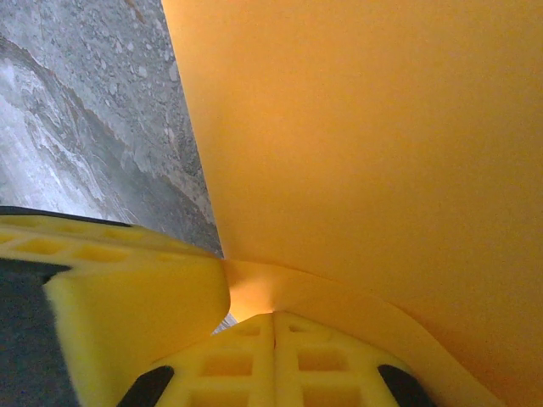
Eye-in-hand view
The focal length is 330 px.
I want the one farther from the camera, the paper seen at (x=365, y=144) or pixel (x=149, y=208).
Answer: pixel (x=149, y=208)
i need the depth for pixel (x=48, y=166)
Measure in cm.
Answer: 20.9 centimetres
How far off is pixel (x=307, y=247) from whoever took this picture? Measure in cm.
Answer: 7.2 centimetres
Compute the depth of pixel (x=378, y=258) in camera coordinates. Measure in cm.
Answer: 6.1 centimetres
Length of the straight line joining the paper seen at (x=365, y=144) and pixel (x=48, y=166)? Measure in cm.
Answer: 22.1 centimetres
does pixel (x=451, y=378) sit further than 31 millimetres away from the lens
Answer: yep
